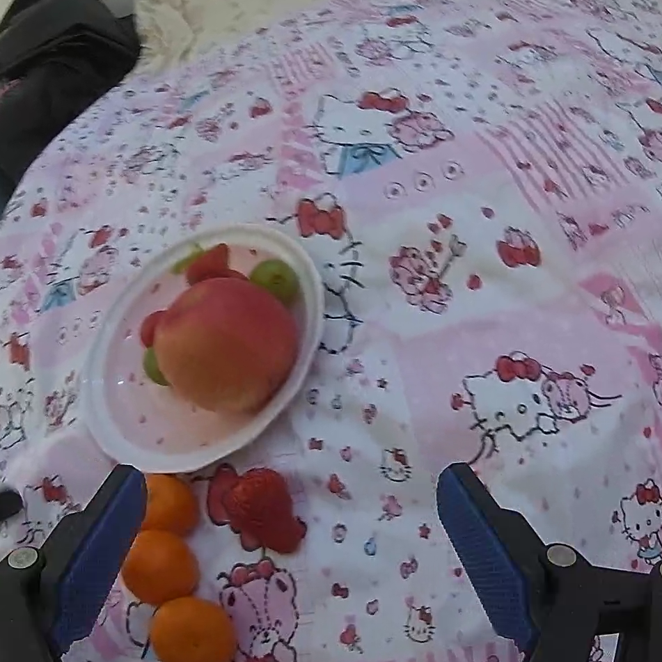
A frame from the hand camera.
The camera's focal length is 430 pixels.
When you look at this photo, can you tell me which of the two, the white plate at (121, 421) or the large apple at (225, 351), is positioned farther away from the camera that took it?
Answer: The white plate is deeper.
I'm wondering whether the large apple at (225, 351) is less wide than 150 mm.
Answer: yes
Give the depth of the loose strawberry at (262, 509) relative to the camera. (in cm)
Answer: Depth: 20.6 cm.
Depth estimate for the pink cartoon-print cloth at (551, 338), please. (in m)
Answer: It's about 0.194 m away.
